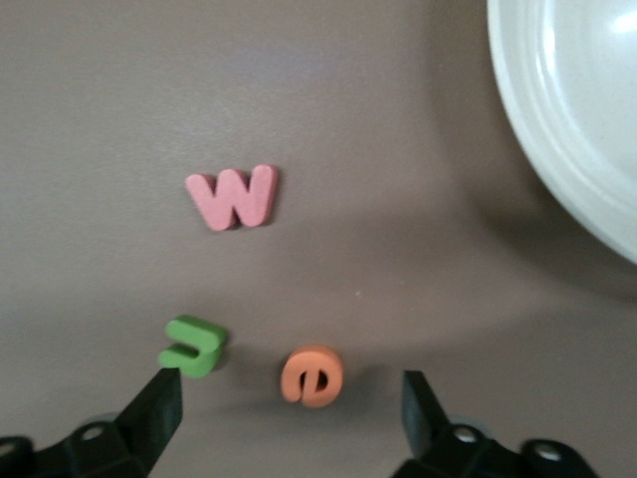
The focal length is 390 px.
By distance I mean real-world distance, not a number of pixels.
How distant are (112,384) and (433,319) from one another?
0.151 metres

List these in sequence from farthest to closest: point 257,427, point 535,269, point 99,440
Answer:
point 257,427
point 535,269
point 99,440

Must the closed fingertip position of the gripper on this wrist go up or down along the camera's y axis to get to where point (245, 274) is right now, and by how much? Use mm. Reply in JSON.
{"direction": "up", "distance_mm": 45}

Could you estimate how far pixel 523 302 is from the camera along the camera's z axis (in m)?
0.155

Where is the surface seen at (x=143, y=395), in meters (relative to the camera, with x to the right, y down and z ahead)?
(-0.059, 0.052, 0.127)

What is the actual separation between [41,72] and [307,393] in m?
0.178

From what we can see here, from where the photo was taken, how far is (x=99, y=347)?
7.02 inches

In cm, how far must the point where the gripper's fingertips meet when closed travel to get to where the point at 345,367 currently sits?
2.2

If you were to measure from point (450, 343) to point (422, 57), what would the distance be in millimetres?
115

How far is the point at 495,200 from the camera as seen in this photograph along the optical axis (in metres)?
0.150

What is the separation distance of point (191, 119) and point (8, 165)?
0.088m

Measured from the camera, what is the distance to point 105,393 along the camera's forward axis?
18.2 cm

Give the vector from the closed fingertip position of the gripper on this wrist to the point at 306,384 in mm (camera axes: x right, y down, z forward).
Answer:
(4, 2, 1)

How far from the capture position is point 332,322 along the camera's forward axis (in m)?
0.165

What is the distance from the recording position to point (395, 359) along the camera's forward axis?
16.4 centimetres

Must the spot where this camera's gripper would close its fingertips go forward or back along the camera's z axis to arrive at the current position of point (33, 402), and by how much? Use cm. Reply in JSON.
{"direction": "forward", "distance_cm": 2.3}

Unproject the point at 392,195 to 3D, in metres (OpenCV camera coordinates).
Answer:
(0.029, -0.018, 0.155)

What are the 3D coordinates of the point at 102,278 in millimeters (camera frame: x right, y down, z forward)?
(-99, 17, 173)

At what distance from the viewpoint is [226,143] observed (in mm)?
159

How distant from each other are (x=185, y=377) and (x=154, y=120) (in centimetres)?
11.5

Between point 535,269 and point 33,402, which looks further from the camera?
point 33,402

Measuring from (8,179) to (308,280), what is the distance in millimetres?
142

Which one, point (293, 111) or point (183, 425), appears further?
point (183, 425)

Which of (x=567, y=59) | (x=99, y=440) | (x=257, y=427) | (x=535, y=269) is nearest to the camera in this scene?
(x=99, y=440)

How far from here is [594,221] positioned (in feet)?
0.415

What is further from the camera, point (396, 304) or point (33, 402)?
point (33, 402)

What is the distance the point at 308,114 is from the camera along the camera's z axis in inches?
6.05
